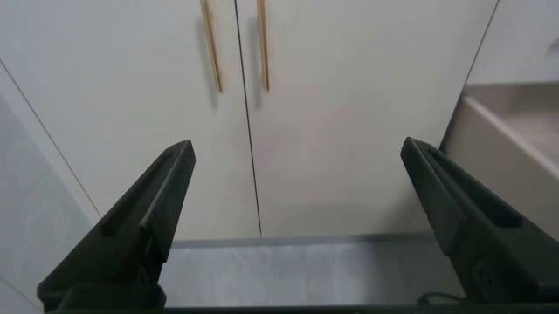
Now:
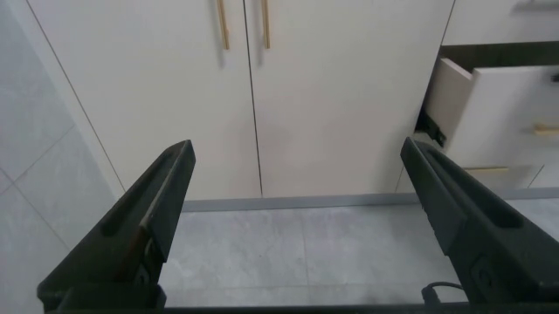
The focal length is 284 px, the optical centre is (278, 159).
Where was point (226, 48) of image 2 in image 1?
[220, 90]
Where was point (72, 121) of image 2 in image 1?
[47, 165]
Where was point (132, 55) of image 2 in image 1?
[111, 96]
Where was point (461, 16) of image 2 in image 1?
[491, 53]
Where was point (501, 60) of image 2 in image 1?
[533, 100]
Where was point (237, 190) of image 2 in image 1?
[233, 230]
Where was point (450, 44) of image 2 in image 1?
[476, 83]
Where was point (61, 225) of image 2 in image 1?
[31, 287]
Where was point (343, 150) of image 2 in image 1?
[351, 191]
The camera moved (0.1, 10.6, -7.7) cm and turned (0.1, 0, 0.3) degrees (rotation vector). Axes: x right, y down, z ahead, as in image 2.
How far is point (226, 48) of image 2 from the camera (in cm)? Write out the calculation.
In image 1: (220, 90)
Lens distortion: small
With the camera's turn undone = (220, 90) rotated by (-0.1, 0, -0.3) degrees = (220, 91)
Parallax in y = 91 - 48 = 43 px
Pixels from centre = 91 - 159 = -68 px
Depth = (focal length × move down - pixels from centre × move ahead) / parallax = (284 × 10.6 - (-68) × (-7.7)) / 43 = (3010.4 - 523.6) / 43 = 2486.8 / 43 = 57.8 cm
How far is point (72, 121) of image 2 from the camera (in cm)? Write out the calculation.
In image 1: (47, 165)
Lens distortion: small
With the camera's turn undone = (47, 165) rotated by (-0.1, 0, -0.3) degrees = (47, 167)
Parallax in y = 167 - 121 = 46 px
Pixels from centre = 167 - 159 = 8 px
Depth = (focal length × move down - pixels from centre × move ahead) / parallax = (284 × 10.6 - 8 × (-7.7)) / 46 = (3010.4 - (-61.6)) / 46 = 3072 / 46 = 66.8 cm
